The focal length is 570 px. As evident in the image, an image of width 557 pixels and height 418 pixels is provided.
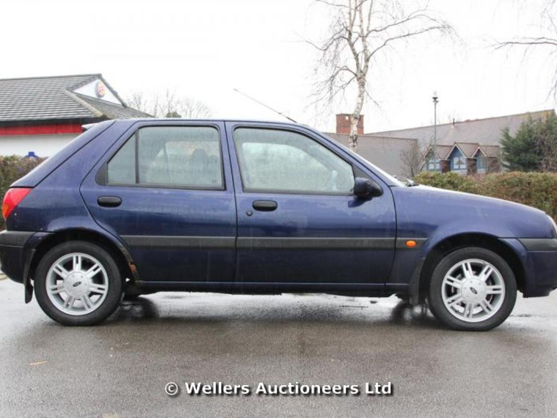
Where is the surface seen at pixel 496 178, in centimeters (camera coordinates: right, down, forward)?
(531, -74, 1395)

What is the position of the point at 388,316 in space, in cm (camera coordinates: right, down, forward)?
(103, 100, 531)

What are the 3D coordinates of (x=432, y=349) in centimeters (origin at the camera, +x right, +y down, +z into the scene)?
(113, 103, 419)

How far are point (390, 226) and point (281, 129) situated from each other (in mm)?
1219

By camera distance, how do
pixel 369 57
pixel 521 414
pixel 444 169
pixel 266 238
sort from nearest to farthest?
pixel 521 414 → pixel 266 238 → pixel 369 57 → pixel 444 169

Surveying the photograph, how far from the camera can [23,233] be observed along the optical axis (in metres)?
4.65

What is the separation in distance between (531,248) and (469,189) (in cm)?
1004

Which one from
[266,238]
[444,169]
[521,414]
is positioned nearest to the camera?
[521,414]

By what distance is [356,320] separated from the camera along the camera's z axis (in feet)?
16.8

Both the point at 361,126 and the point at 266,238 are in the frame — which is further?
the point at 361,126

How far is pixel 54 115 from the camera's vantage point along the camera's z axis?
1911 centimetres

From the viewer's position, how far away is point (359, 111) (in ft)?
61.1

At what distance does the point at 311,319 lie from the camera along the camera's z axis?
5.17 m

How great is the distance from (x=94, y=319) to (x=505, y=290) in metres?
3.35

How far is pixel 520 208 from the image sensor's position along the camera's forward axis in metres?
4.73

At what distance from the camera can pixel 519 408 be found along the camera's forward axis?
3.13m

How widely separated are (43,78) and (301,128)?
21429mm

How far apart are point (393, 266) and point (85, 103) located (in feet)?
56.8

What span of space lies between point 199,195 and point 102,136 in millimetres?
1038

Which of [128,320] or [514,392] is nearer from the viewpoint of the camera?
[514,392]

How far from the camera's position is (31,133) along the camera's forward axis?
1939cm

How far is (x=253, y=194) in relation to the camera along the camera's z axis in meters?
4.62

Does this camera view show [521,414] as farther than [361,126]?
No
